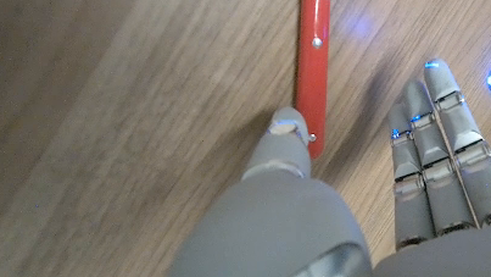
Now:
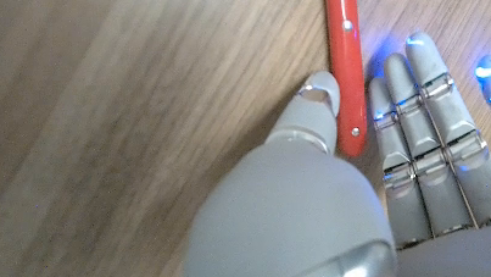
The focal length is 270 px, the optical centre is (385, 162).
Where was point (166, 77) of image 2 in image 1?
[167, 83]
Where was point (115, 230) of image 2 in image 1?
[120, 211]
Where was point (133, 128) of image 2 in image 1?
[137, 127]
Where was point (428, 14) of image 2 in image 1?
[406, 27]
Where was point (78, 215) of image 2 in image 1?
[89, 198]
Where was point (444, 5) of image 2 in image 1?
[421, 19]
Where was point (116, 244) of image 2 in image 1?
[121, 223]
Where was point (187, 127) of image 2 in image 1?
[184, 126]
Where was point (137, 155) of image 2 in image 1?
[140, 149]
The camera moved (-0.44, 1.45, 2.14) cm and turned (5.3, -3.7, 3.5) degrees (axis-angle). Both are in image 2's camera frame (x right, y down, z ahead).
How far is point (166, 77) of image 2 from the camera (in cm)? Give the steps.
In image 1: (167, 83)
Lens distortion: small, but non-square pixels can throw off triangulation
Depth by eye ≈ 9.8 cm
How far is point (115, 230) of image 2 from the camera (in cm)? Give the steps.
In image 1: (120, 211)
Lens distortion: small, but non-square pixels can throw off triangulation
Depth by eye ≈ 10.4 cm
